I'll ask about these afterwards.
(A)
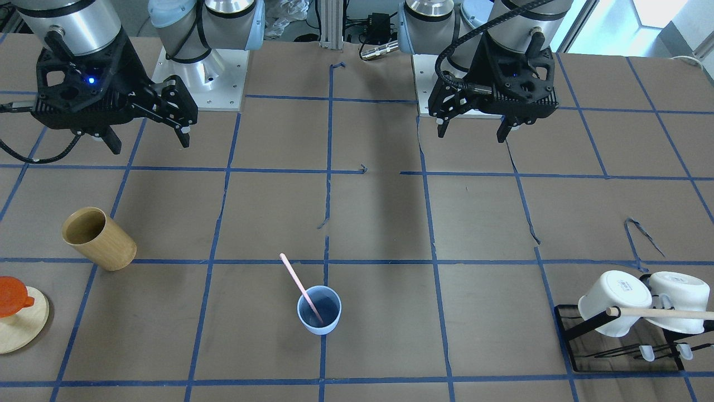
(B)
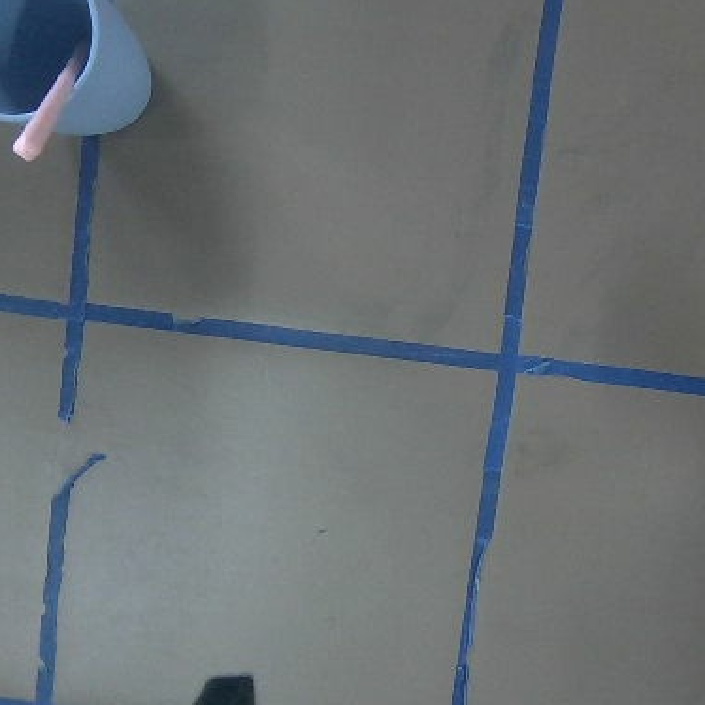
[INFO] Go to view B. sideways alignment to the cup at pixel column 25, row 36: 23.0 centimetres to the left.
